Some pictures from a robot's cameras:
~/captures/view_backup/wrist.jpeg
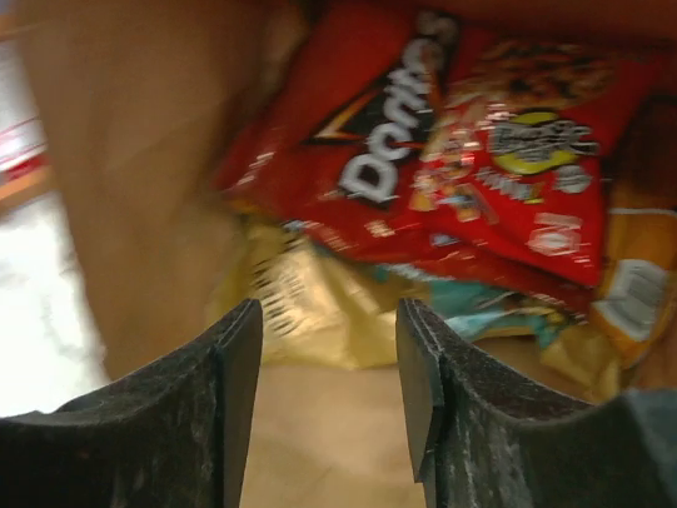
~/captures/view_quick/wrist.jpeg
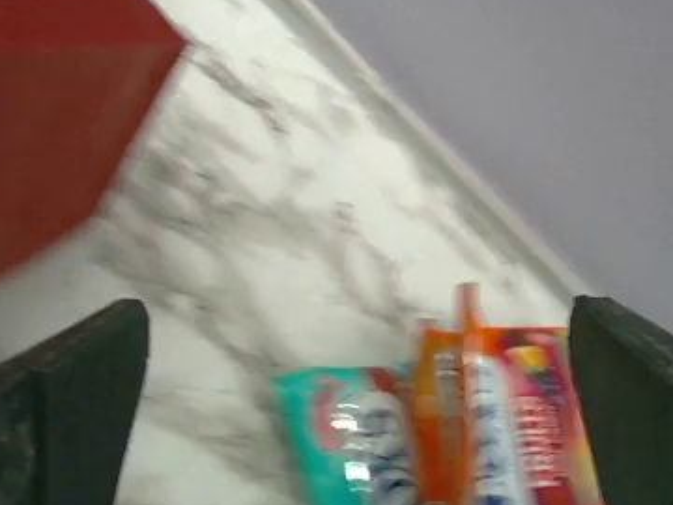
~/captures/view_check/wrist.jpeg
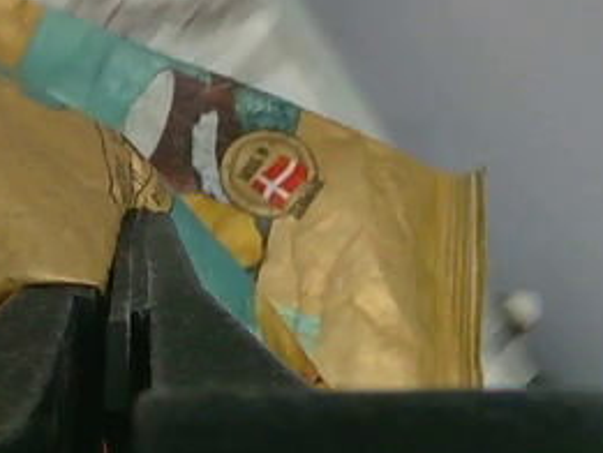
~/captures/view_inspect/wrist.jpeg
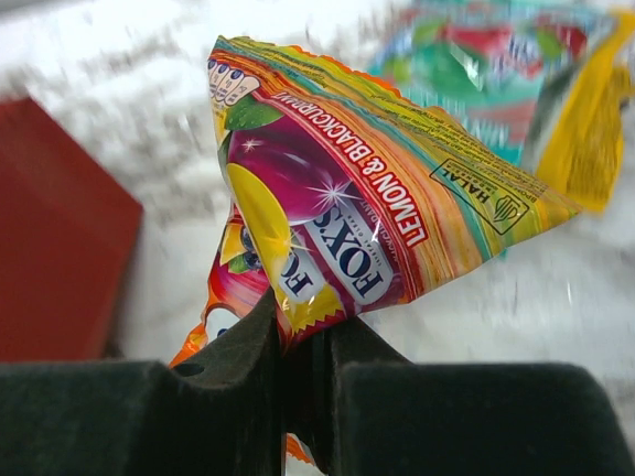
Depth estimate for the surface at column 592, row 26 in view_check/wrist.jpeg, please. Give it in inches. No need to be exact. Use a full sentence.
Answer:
The surface at column 592, row 26 in view_check/wrist.jpeg lies at roughly 13 inches from the camera.
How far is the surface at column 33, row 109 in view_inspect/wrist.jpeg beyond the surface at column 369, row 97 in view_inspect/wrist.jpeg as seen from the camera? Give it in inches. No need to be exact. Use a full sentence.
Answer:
Along the optical axis, the surface at column 33, row 109 in view_inspect/wrist.jpeg lies beyond the surface at column 369, row 97 in view_inspect/wrist.jpeg by 5 inches.
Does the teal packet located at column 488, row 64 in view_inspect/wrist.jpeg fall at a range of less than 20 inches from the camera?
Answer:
yes
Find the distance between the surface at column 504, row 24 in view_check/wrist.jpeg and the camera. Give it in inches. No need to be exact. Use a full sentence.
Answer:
The photo places the surface at column 504, row 24 in view_check/wrist.jpeg at a depth of 14 inches.
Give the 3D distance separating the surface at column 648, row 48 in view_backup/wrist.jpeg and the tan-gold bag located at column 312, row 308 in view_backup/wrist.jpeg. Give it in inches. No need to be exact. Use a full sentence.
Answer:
A straight line from the surface at column 648, row 48 in view_backup/wrist.jpeg to the tan-gold bag located at column 312, row 308 in view_backup/wrist.jpeg would be 9 inches long.
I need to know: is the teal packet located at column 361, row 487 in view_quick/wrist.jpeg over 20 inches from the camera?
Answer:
no
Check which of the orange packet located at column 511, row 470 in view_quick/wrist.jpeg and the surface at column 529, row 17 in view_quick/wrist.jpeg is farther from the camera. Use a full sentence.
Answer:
Of the two, the orange packet located at column 511, row 470 in view_quick/wrist.jpeg and the surface at column 529, row 17 in view_quick/wrist.jpeg, the farther is the surface at column 529, row 17 in view_quick/wrist.jpeg.
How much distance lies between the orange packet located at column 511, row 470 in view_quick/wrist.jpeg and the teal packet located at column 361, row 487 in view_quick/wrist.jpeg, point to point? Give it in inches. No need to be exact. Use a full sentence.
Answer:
The teal packet located at column 361, row 487 in view_quick/wrist.jpeg lies at a distance from the orange packet located at column 511, row 470 in view_quick/wrist.jpeg of about 3 inches.
